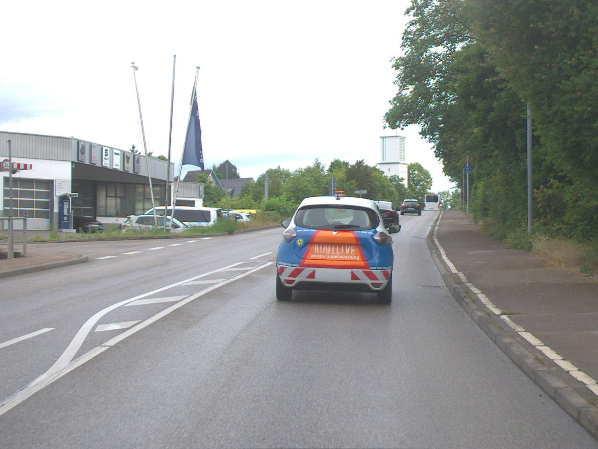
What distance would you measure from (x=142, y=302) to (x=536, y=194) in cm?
2188

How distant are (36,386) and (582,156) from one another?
1639 centimetres

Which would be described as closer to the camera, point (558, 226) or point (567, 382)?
point (567, 382)

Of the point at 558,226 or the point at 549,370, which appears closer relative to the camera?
the point at 549,370

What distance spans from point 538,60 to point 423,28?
102 ft

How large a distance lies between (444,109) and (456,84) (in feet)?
5.65

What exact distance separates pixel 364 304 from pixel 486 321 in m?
2.54

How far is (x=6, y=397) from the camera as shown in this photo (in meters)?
9.60

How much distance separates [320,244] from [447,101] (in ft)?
127

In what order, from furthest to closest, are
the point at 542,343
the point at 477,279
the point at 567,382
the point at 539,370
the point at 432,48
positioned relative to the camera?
the point at 432,48 → the point at 477,279 → the point at 542,343 → the point at 539,370 → the point at 567,382

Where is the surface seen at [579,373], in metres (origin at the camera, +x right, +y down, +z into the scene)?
(2.37, 1.25, 10.81)

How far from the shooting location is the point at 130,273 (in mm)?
24125

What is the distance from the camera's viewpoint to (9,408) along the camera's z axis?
9.11 metres

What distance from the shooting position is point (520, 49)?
76.6 ft

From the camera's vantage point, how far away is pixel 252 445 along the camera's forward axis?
7923 millimetres

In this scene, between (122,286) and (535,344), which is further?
(122,286)

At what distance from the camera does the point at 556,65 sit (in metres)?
22.1

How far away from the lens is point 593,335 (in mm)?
13521

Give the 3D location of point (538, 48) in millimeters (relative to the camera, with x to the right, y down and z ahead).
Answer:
(4203, -3062, 22411)

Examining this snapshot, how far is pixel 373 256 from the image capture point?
17.7 m

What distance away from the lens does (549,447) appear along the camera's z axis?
819 centimetres

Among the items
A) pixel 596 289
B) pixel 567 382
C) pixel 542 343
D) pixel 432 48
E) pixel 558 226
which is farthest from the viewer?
pixel 432 48

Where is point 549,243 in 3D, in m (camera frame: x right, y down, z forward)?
(6.24, 0.47, 31.78)
